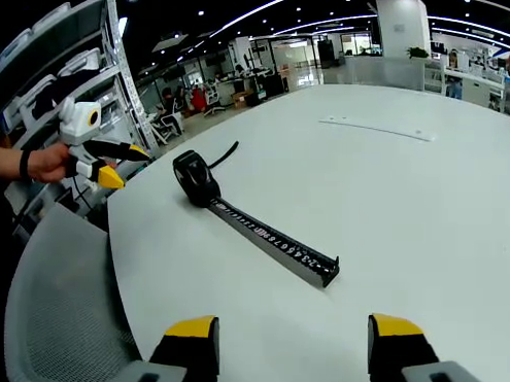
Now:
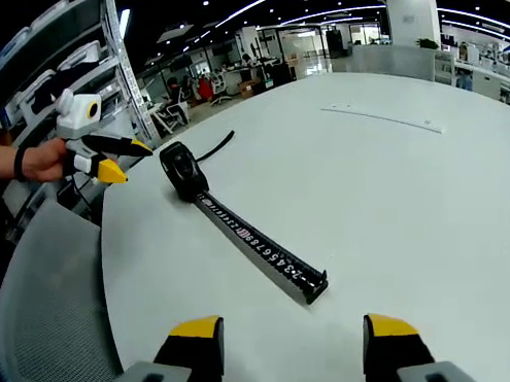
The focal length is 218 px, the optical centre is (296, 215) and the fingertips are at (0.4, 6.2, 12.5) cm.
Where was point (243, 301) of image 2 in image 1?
[258, 299]
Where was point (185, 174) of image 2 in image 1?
[200, 180]
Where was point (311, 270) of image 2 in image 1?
[325, 258]
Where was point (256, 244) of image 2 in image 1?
[278, 244]
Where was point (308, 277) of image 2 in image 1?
[323, 265]
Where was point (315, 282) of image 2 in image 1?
[331, 270]
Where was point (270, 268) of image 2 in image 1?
[292, 264]
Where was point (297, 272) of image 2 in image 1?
[315, 263]
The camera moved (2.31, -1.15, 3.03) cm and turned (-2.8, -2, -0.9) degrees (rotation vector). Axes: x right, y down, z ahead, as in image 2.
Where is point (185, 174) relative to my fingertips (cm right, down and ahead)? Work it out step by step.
Match in image 1: (200, 180)
Lens distortion: too large to triangulate
Depth ~ 28.9 cm
Right of the camera ~ -16.3 cm
Down from the camera ~ -6.0 cm
Offset = (right, down, depth) - fingertips = (-16.3, -6.0, 28.9) - (0.4, 6.2, 12.5) = (-16.7, -12.2, 16.4) cm
Between the fingers? no
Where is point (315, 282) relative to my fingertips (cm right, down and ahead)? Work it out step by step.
Match in image 1: (331, 270)
Lens distortion: small
With the camera's turn undone = (331, 270) rotated by (2.8, 2, 0.9) degrees = (338, 260)
Disparity in x = 338 - 315 = 23 px
Pixels from centre = 338 - 296 = 42 px
Depth = (focal length * move right - pixels from centre * move ahead) / disparity = (218 * 2.31 - 42 * 3.03) / 23 = (503.58 - 127.26) / 23 = 376.32 / 23 = 16.4 cm
Right of the camera ~ 1.5 cm
Down from the camera ~ 5.3 cm
Offset = (right, down, depth) - fingertips = (1.5, 5.3, 16.4) - (0.4, 6.2, 12.5) = (1.1, -0.9, 3.9) cm
Between the fingers? no
